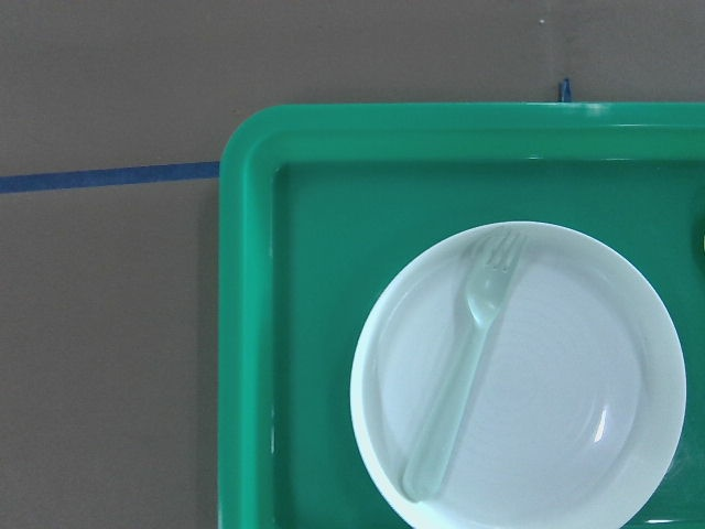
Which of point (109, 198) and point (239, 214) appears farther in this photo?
point (109, 198)

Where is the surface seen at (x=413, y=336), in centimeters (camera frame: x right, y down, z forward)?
(3.4, 3.8, 28.5)

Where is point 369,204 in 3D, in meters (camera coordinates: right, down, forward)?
(0.010, -0.036, 0.294)

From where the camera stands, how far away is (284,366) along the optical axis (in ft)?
0.95

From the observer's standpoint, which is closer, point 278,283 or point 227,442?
point 227,442

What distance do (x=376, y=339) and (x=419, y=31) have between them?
0.18m

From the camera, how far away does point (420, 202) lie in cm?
29.5

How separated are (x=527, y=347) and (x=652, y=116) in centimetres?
13.9

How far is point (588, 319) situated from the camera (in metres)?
0.29

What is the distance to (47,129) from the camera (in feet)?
0.96

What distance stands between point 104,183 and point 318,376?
0.542 feet

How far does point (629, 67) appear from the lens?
0.30m

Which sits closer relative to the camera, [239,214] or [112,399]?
[239,214]

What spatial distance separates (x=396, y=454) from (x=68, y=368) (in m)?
0.19

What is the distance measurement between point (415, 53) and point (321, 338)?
6.88 inches

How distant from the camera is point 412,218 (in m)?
0.29

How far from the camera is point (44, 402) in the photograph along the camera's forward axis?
0.29 m

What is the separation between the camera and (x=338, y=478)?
0.29m

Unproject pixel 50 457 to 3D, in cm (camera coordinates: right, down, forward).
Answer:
(-17.2, 10.8, 29.0)

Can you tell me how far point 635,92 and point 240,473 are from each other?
30.8 cm

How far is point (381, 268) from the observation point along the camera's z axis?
29.4cm
